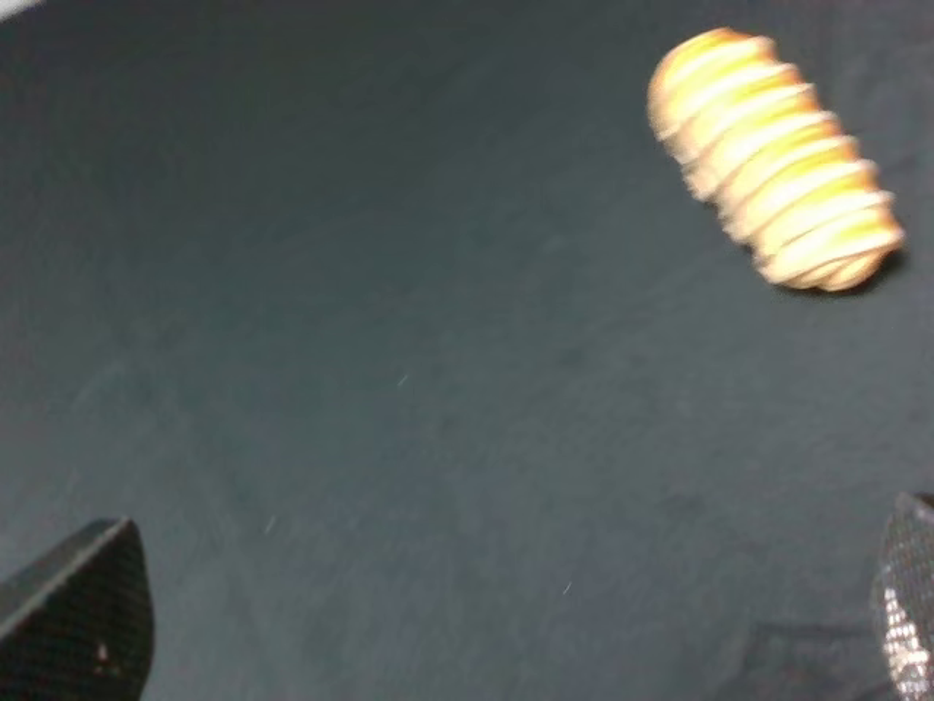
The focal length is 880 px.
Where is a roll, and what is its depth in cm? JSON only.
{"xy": [775, 161], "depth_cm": 41.1}
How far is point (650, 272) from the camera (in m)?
0.443
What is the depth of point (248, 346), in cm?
44.5
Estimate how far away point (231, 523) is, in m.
0.412
